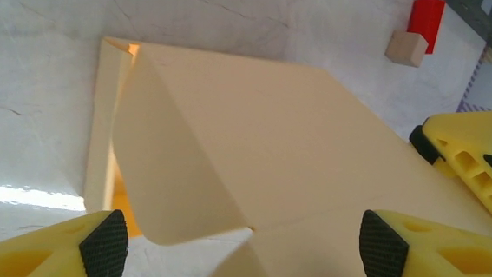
I'm curious how wide the beige cube seen at (406,49) is.
A: 1.6 inches
B: 0.8 inches
C: 1.1 inches
A
The beige cube seen at (406,49) — depth?
A: 14.6 inches
B: 23.0 inches
C: 9.3 inches
A
How far from the camera would you say the red block seen at (425,23) is?
A: 29.8 inches
B: 15.3 inches
B
